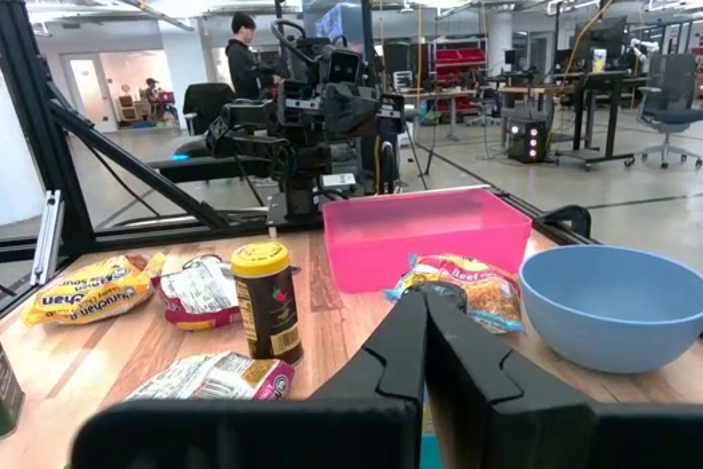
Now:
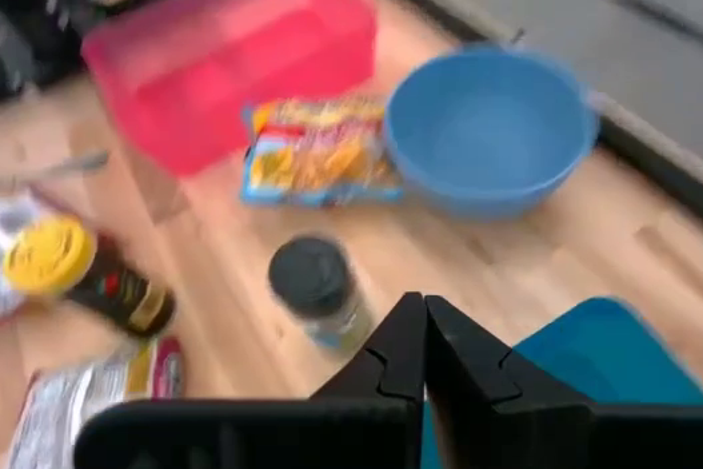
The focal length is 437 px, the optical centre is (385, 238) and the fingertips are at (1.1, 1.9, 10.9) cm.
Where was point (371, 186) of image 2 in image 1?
[497, 314]
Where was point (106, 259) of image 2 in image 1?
[288, 278]
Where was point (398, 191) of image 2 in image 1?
[519, 325]
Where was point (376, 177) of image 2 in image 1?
[503, 309]
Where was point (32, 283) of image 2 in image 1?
[245, 262]
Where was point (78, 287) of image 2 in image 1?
[264, 281]
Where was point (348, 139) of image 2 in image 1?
[486, 280]
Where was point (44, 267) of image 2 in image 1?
[257, 257]
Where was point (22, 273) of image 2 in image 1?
[243, 257]
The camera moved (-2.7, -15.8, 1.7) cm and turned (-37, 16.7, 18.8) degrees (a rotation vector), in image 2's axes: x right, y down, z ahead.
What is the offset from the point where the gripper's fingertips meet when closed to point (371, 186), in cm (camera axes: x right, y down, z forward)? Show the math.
In image 1: (497, 314)
Lens distortion: small
Without the rotation = (497, 314) rotated by (37, -16.7, -18.8) degrees = (340, -4)
Shift in y = -4 - 186 = -190 px
Pixels from centre = -4 - 238 = -242 px
Depth = (focal length * move down - pixels from centre * move ahead) / shift = (437 * (-15.8) - (-242) * 1.7) / (-190) = (-6904.6 - (-411.4)) / (-190) = -6493.2 / (-190) = 34.2 cm
Right of the camera = (x - centre x) * depth / focal length = (371 - 385) * 34.2 / 437 = -1.1 cm
Down from the camera = (y - centre y) * depth / focal length = (186 - 238) * 34.2 / 437 = -4.1 cm
From the fingertips = (right, down, depth) - fingertips = (-1.1, -4.1, 34.2) - (1.1, 1.9, 10.9) = (-2.2, -6.0, 23.3) cm
Would closing now pinch that exact spot? no
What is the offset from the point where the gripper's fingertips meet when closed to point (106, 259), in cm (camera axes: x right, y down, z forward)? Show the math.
In image 1: (288, 278)
Lens distortion: small
Without the rotation = (288, 278) rotated by (37, -16.7, -18.8) degrees = (80, 25)
Shift in y = 25 - 259 = -234 px
Pixels from centre = 25 - 238 = -213 px
Depth = (focal length * move down - pixels from centre * move ahead) / shift = (437 * (-15.8) - (-213) * 1.7) / (-234) = (-6904.6 - (-362.1)) / (-234) = -6542.5 / (-234) = 28.0 cm
Right of the camera: about -18.1 cm
Down from the camera: about 1.4 cm
From the fingertips = (right, down, depth) - fingertips = (-18.1, 1.4, 28.0) - (1.1, 1.9, 10.9) = (-19.2, -0.5, 17.1) cm
Would closing now pinch that exact spot? no
